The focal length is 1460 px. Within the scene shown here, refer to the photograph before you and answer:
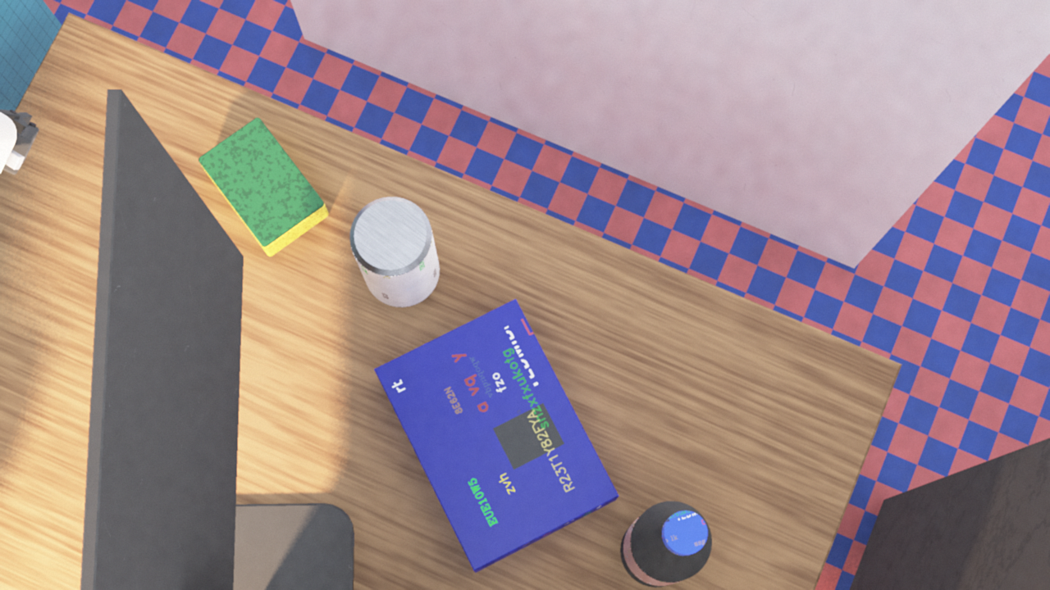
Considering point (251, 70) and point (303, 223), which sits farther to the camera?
point (251, 70)

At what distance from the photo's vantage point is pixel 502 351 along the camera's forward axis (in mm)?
1229

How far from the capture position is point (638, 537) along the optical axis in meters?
1.087

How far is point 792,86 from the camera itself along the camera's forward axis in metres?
1.545

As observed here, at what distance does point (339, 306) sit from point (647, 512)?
0.349 m

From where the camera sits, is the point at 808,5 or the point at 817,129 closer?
the point at 808,5

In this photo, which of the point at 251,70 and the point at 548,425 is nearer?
the point at 548,425

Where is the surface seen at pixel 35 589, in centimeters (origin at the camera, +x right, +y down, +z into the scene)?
(-41.0, 24.7, 122.2)

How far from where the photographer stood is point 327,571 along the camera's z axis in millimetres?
1217

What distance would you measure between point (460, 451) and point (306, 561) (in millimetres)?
159

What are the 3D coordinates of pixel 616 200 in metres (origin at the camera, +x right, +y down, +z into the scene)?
(0.127, -0.132, 2.026)

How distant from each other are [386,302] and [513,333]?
0.118 m

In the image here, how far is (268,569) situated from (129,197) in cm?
47.9

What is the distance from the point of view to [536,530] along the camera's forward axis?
119.5cm

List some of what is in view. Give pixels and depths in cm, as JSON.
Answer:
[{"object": "can", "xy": [395, 251], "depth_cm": 116.4}, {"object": "bottle", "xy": [666, 544], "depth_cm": 101.2}]

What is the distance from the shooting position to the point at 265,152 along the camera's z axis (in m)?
1.271

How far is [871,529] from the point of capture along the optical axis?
1.924 metres

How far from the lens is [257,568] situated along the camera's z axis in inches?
47.91
